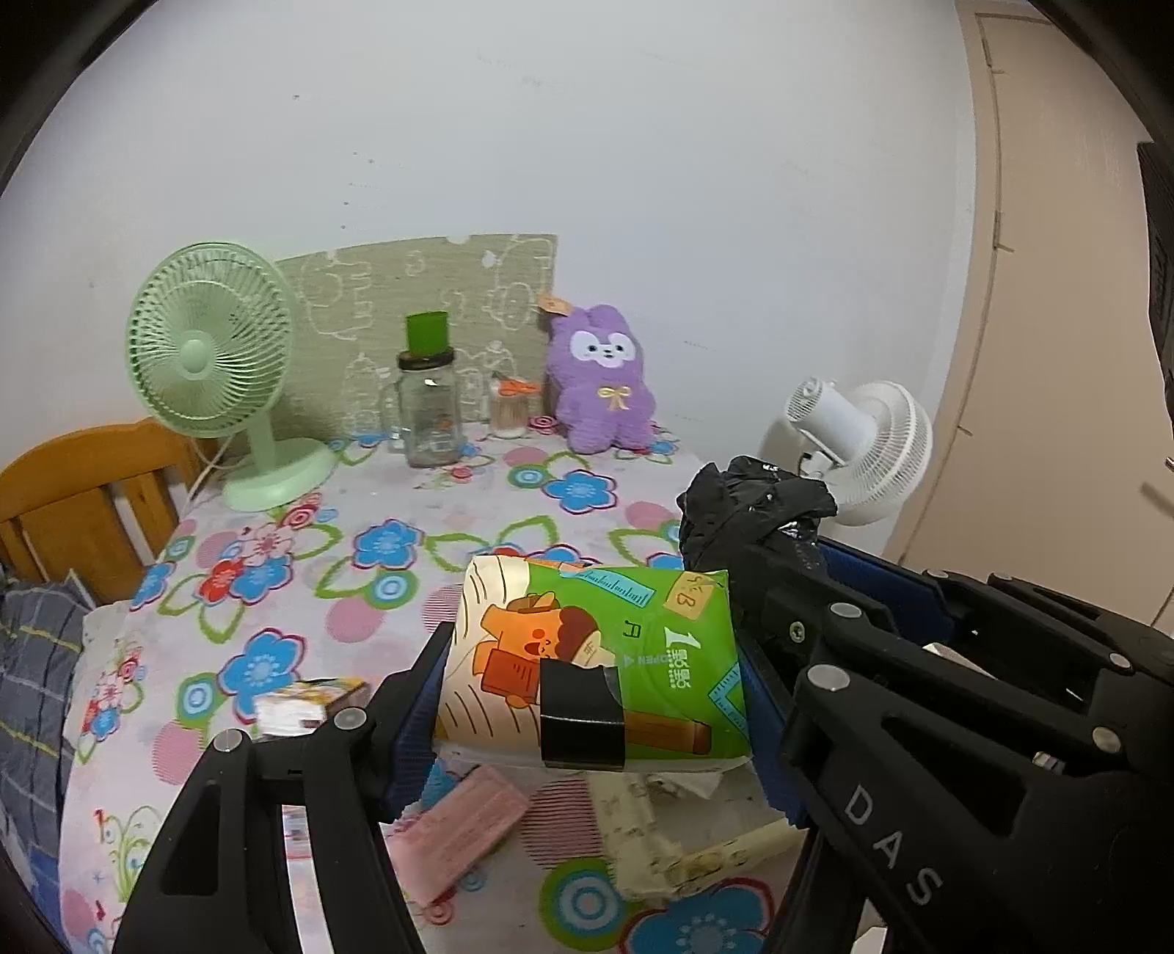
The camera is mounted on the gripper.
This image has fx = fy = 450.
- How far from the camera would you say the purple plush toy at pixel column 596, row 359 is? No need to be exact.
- Maybe 57 cm.
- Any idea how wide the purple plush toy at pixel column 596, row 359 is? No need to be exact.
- Maybe 11 cm.
